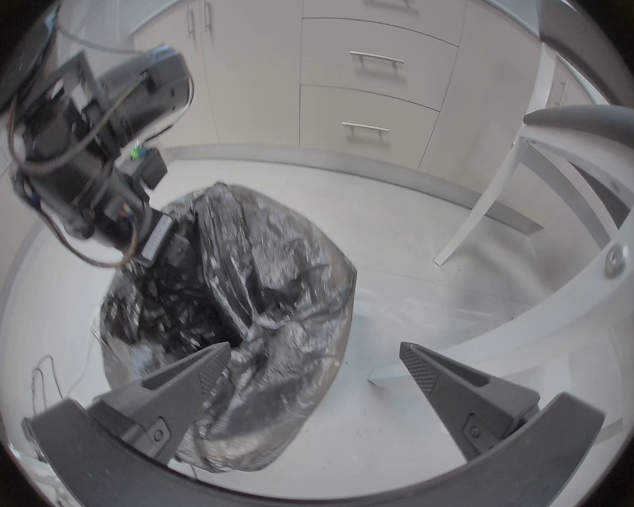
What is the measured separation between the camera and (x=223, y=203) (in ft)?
0.589

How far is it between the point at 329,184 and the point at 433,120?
17.11 inches

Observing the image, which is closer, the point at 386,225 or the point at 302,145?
the point at 386,225

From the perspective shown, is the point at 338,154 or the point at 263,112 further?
the point at 338,154

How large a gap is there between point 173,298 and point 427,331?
46.6cm

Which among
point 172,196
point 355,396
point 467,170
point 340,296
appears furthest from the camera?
point 172,196

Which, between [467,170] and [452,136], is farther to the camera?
[467,170]

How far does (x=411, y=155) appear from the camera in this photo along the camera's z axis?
0.547 m

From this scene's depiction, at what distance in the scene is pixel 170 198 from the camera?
594mm

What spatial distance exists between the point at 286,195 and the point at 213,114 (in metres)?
0.486

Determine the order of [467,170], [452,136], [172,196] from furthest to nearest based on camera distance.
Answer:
[172,196], [467,170], [452,136]

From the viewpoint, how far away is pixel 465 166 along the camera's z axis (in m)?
0.503

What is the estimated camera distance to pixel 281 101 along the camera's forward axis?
49.9 centimetres

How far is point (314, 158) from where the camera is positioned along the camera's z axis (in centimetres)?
71.2

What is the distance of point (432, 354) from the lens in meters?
0.069

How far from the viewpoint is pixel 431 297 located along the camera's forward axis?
400mm

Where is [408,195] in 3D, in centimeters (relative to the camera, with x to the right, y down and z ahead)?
(38.1, -24.4, 68.1)

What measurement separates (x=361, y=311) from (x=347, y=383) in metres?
0.150

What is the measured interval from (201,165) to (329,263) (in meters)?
0.976

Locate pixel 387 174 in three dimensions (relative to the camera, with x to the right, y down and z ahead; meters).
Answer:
(0.297, -0.330, 0.692)

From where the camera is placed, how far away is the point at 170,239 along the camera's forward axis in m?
0.140

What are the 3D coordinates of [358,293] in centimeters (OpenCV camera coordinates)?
(9.6, 9.3, 40.0)

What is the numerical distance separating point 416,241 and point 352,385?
0.442 metres
